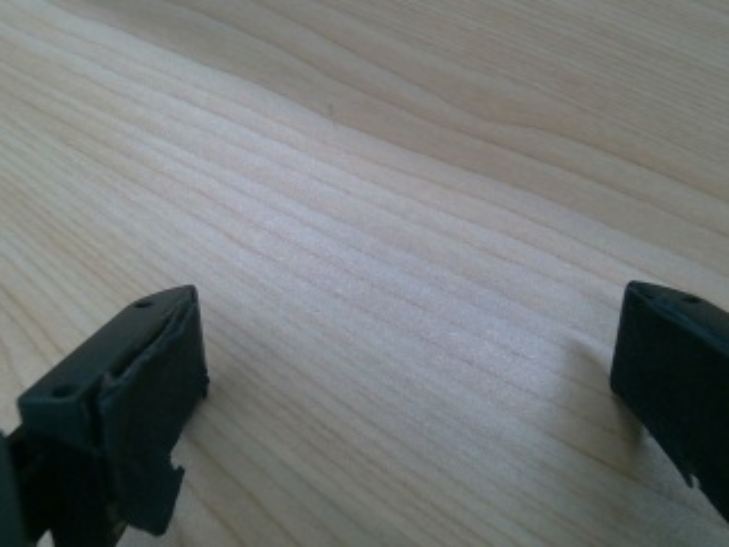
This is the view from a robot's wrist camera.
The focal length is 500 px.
From the viewpoint of this photo, the surface at (342, 119) is 13.7cm away.
Seen from the camera, the surface at (167, 39) lies at a depth of 15.3cm.
The depth of the surface at (254, 108) is 13.9cm.
A straight line from the surface at (395, 137) to the surface at (342, 119) would be 1.6cm long.
